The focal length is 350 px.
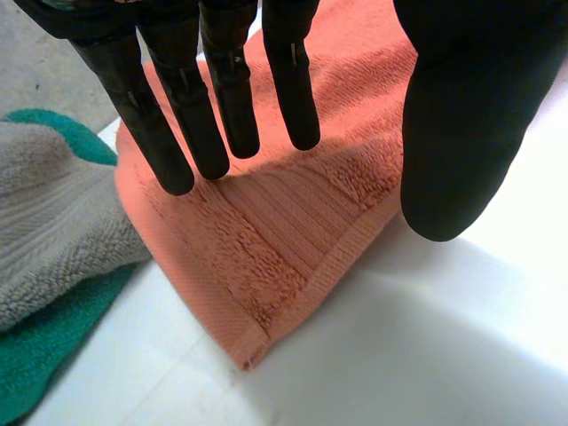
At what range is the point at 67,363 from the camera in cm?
16.8

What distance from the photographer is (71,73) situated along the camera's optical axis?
53.5cm

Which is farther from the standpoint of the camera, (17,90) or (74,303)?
(17,90)

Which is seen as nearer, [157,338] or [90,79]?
[157,338]

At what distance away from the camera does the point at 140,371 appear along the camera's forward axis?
5.89 inches

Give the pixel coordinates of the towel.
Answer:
(284,240)

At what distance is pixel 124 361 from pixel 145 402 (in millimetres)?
27

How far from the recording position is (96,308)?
0.181 meters

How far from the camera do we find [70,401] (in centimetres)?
15.6

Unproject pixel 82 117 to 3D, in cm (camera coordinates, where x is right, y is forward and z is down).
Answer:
(-32.8, 56.1, -16.0)

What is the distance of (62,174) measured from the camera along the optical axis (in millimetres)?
207

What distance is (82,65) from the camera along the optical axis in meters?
0.540

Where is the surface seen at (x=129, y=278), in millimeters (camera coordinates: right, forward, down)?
(-86, 192, 34)

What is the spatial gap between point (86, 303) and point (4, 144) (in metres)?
0.099

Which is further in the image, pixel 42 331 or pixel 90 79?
pixel 90 79

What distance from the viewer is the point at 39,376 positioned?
0.516ft

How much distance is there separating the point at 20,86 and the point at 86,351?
1.669ft

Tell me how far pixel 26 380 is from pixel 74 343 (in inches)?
0.88
